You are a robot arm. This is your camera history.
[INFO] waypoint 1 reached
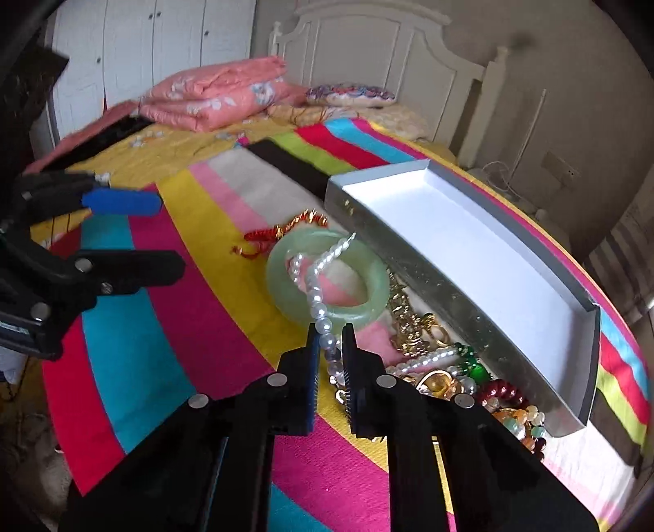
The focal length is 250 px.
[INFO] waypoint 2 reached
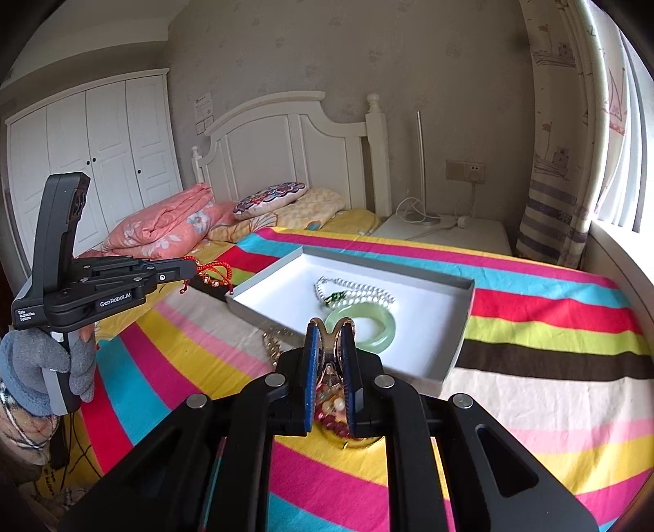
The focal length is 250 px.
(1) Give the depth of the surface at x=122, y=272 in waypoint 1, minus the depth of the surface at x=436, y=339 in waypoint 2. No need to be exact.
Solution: -172 mm
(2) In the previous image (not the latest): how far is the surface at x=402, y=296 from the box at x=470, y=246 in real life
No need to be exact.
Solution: Approx. 113 mm
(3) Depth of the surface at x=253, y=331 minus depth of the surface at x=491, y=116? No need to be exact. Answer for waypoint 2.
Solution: Approx. -413 mm
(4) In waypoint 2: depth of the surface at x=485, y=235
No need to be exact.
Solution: Approx. 785 mm
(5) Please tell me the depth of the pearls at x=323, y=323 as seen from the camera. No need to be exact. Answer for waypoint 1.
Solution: Approx. 116 mm
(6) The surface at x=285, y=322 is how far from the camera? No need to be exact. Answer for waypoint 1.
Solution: Approx. 149 mm
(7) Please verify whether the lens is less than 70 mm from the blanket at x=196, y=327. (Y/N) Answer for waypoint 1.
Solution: N
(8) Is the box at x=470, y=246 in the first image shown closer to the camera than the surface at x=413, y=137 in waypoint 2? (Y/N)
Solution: Y
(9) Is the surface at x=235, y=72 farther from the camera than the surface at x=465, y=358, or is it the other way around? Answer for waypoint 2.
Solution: The surface at x=235, y=72
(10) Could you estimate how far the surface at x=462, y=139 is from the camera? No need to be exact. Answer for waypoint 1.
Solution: Approx. 842 mm
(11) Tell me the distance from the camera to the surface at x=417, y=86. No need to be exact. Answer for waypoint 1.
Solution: Approx. 835 mm
